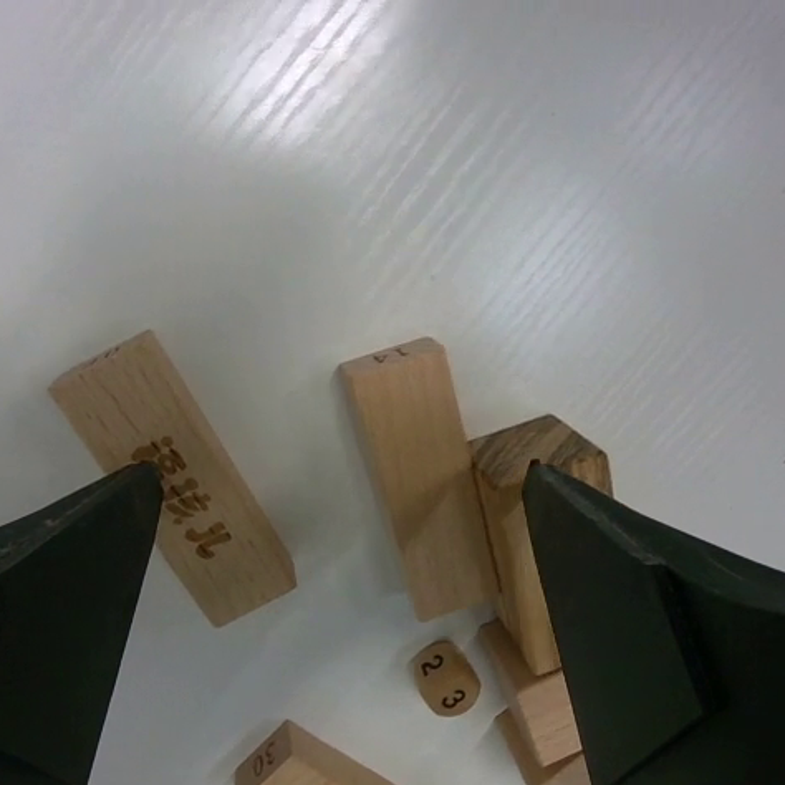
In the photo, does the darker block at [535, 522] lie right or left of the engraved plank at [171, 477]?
Right.
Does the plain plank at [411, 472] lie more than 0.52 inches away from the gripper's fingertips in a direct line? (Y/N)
Y.
